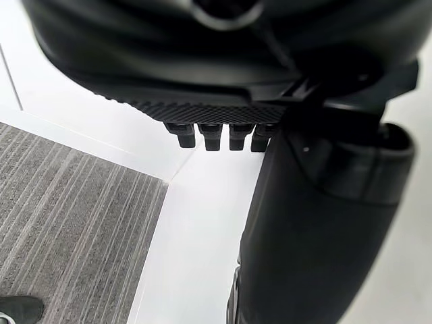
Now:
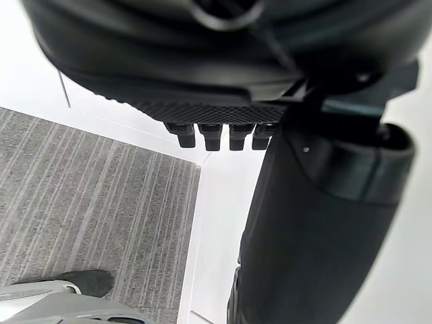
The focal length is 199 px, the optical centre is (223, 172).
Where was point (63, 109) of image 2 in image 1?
[16, 111]
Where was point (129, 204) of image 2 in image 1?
[77, 222]
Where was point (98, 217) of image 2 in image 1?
[38, 234]
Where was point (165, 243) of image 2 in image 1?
[114, 268]
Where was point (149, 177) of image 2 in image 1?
[106, 192]
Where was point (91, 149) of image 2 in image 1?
[43, 156]
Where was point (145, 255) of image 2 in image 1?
[87, 281]
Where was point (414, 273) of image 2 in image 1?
out of view
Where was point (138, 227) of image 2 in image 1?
[84, 248]
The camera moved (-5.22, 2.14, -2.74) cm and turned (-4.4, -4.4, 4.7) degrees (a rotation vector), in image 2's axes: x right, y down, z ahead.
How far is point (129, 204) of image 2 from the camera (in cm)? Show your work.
Match in image 1: (77, 222)
Lens distortion: small
Corrected for the turn = (77, 222) rotated by (4.4, 4.4, -4.7) degrees = (105, 214)
Shift in x = 105 - 129 = -24 px
Pixels from centre = 105 - 223 = -118 px
Depth = (focal length * move right - pixels from centre * move ahead) / shift = (199 * (-5.22) - (-118) * (-2.74)) / (-24) = (-1038.78 - 323.32) / (-24) = -1362.1 / (-24) = 56.8 cm
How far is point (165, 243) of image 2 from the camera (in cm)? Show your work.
Match in image 1: (114, 268)
Lens distortion: small
Corrected for the turn = (114, 268) rotated by (4.4, 4.4, -4.7) degrees = (143, 254)
Shift in x = 143 - 165 = -22 px
Pixels from centre = 143 - 223 = -80 px
Depth = (focal length * move right - pixels from centre * move ahead) / shift = (199 * (-5.22) - (-80) * (-2.74)) / (-22) = (-1038.78 - 219.2) / (-22) = -1257.98 / (-22) = 57.2 cm
